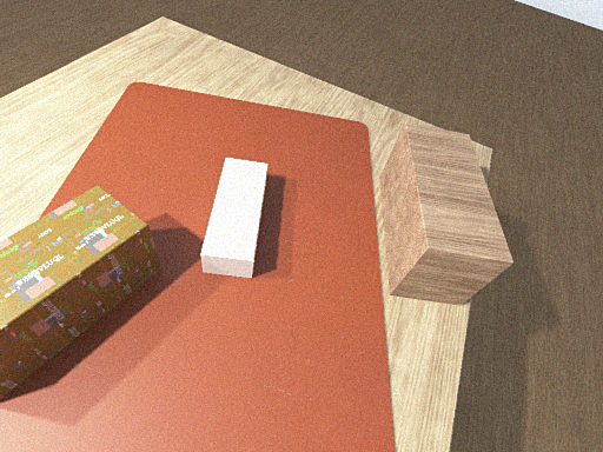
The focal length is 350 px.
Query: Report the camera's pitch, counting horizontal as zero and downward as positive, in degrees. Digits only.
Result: 52
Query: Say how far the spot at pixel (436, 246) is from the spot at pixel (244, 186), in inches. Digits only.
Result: 9
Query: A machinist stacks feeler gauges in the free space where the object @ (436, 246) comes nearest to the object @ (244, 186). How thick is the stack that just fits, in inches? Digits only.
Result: 6
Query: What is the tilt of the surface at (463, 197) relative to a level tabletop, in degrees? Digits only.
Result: 0
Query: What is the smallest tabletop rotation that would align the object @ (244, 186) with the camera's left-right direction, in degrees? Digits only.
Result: 87
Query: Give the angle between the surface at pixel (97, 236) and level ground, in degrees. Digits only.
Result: 0
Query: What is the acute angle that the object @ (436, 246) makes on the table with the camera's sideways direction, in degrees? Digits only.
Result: 86
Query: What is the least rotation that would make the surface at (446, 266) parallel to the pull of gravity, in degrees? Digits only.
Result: 0
